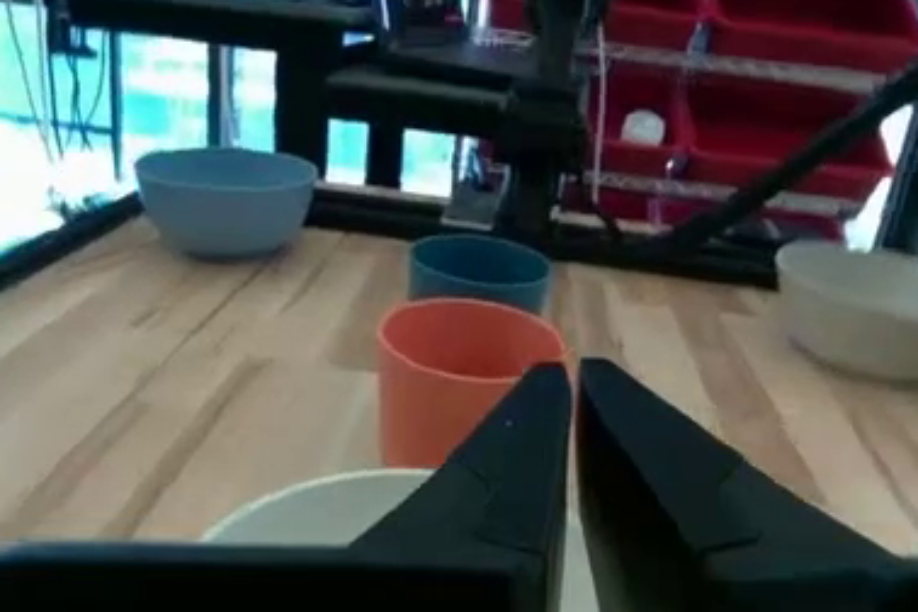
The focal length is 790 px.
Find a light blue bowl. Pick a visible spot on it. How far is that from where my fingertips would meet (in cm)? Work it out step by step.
Where the fingertips would meet: pixel (563, 406), depth ≈ 11.0 cm
Light blue bowl: pixel (227, 195), depth ≈ 62.2 cm
Ahead = object depth − fingertip depth = 62.2 − 11.0 = 51.2 cm
Right of the fingertips ≈ -21.9 cm
Down from the fingertips ≈ -7.7 cm
Distance = √(ahead² + right² + down²) = √(51.2² + (-21.9)² + (-7.7)²) = 56.2 cm
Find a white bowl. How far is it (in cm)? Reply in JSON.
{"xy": [890, 321], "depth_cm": 56.1}
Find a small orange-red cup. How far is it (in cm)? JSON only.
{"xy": [465, 346], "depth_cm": 43.6}
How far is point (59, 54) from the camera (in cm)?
114.3
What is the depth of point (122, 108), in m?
3.499
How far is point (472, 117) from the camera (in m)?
1.048
